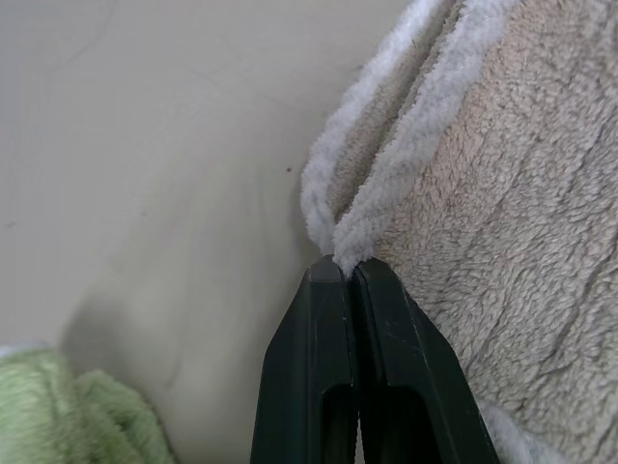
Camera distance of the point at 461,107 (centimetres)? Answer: The camera is 9.2 cm from the point at 461,107.
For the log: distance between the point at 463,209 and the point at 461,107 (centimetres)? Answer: Approximately 2.5 cm.
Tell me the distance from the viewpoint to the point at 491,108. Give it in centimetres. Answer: Maybe 9.0 cm.
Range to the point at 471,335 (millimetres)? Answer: I'd estimate 82 mm.
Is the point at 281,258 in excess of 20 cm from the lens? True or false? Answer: False.
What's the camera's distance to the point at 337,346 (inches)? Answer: Depth: 2.5 in.
